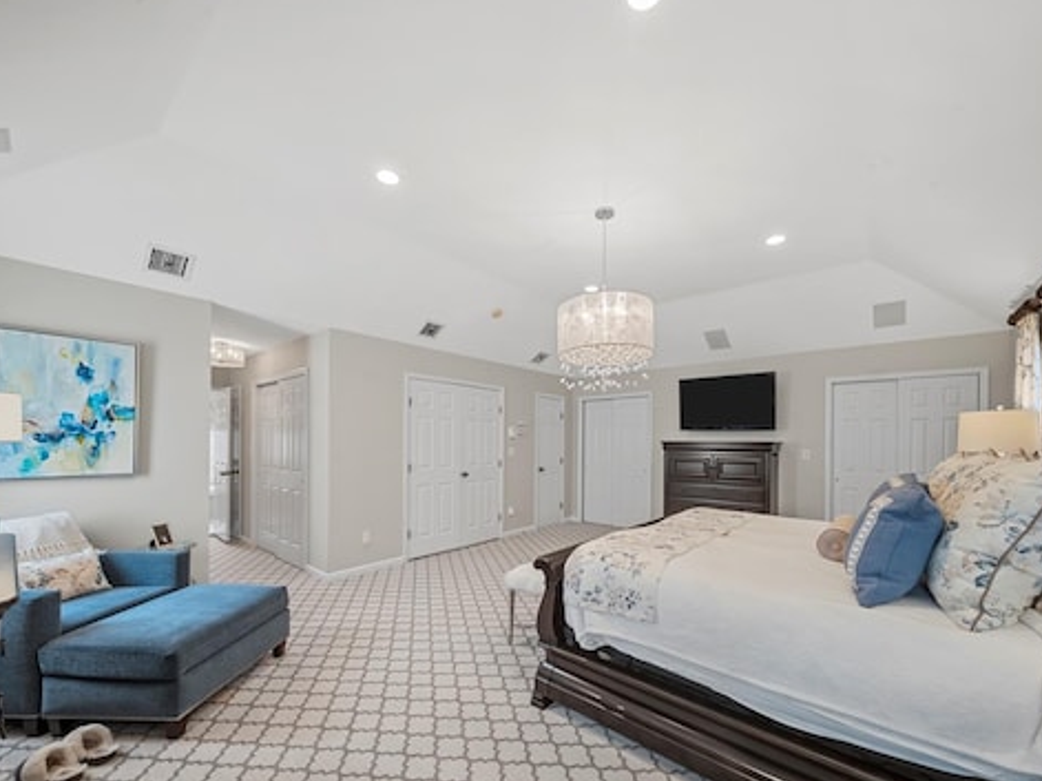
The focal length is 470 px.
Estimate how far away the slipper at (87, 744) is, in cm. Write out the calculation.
Edges: (79, 726), (108, 760)
True size across the view ≈ 17.4 cm
Size in the image = √((108 − 79)² + (760 − 726)²) = 45 px
Depth = focal length × true size ÷ size in the image = 470 × 17.4 ÷ 45 = 181.7 cm
